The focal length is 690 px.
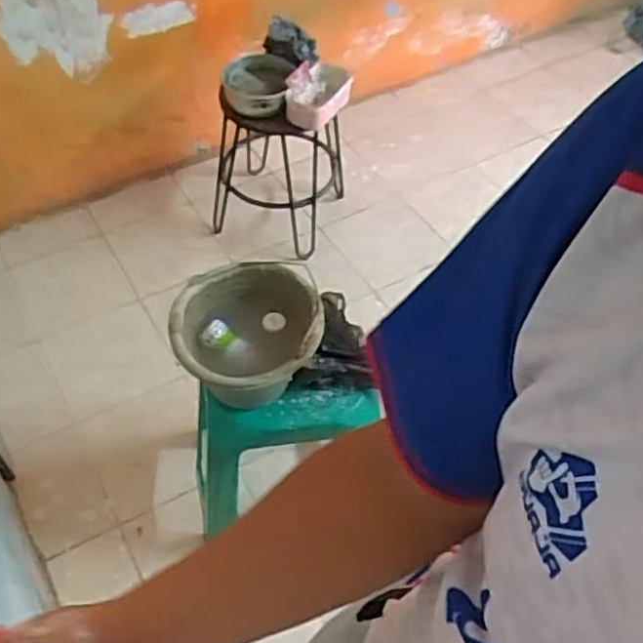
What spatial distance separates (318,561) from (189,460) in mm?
1246

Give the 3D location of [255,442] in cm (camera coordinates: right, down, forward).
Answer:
(-12.0, 21.2, 119.0)

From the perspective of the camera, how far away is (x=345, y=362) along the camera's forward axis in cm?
119.5

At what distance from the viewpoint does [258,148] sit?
2198mm

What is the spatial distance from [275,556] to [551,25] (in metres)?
2.650

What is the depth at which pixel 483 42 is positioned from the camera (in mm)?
2530

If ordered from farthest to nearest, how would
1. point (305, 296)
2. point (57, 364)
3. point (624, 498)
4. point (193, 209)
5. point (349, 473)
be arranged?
point (193, 209)
point (57, 364)
point (305, 296)
point (349, 473)
point (624, 498)

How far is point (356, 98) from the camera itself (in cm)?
240.5

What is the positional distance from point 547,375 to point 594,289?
0.033 metres

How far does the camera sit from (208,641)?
1.514ft

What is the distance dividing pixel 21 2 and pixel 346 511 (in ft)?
5.714

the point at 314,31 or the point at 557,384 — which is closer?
the point at 557,384

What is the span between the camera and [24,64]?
1874 millimetres

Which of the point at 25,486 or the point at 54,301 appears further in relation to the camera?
the point at 54,301

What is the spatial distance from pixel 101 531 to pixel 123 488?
10.9cm

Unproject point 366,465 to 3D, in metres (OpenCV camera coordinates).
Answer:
(0.028, 0.095, 0.455)

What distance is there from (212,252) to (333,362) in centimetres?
102.0

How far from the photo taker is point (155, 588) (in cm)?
47.0

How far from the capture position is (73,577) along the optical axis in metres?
1.438

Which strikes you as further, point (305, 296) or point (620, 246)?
point (305, 296)

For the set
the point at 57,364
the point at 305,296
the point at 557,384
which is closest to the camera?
the point at 557,384

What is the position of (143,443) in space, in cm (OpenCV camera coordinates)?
(-44.2, 30.2, 165.1)

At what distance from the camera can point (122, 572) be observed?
1410 mm
